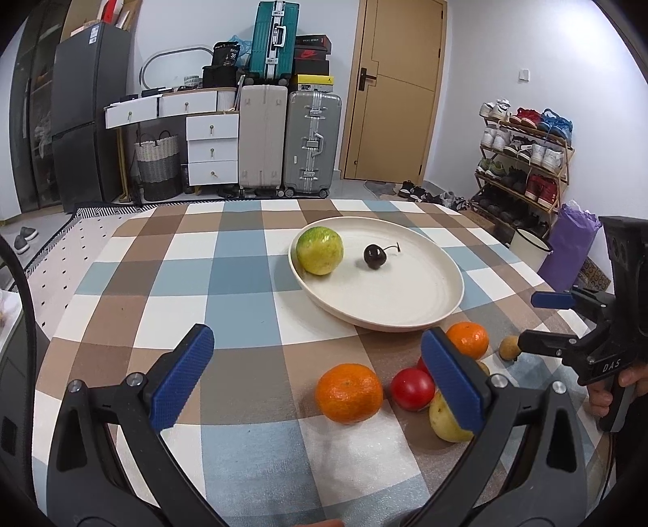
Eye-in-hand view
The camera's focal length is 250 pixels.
[request] the depth at the mandarin @ (348, 392)? Roughly is fine.
[reply] 5 inches
[request] Between the red tomato @ (412, 388) and the surface at (444, 321), what's the distance?
[a] 5 inches [b] 21 inches [c] 10 inches
[reply] a
[request] camera to the yellow-green fruit @ (448, 420) distance pls
[a] 3 inches [b] 7 inches [c] 2 inches [d] 4 inches
[reply] d
[request] Could you estimate how far the red tomato @ (412, 388) is from the camera?
[a] 5 inches [b] 3 inches [c] 11 inches [d] 21 inches
[reply] a
[request] Farther one, the surface at (292, 395) or the surface at (485, 116)?
[a] the surface at (292, 395) [b] the surface at (485, 116)
[reply] b
[request] Between the surface at (189, 193) and the surface at (317, 202), what's closest to the camera?
[a] the surface at (189, 193) [b] the surface at (317, 202)
[reply] b
